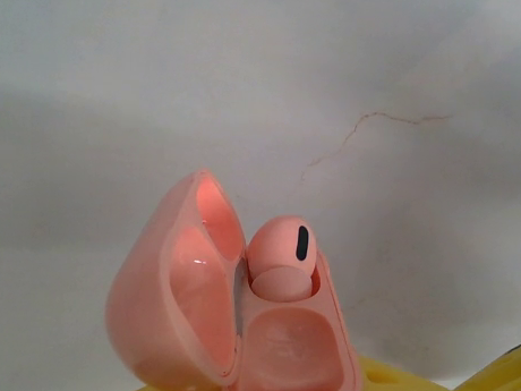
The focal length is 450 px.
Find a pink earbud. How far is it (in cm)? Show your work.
Pixel: (282, 248)
Endpoints: (247, 258), (315, 258)
Span in the image = 315 - 247 = 68 px
Physical span ≈ 1.4 cm
Distance from the camera = focal length × physical span / span in the image = 450 × 1.4 / 68 = 9.3 cm
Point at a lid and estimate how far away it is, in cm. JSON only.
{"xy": [172, 299], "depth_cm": 6.2}
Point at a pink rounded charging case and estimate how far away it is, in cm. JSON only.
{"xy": [189, 325], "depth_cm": 6.4}
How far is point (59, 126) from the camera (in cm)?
17.7
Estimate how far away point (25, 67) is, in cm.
17.9
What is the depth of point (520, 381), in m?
0.13
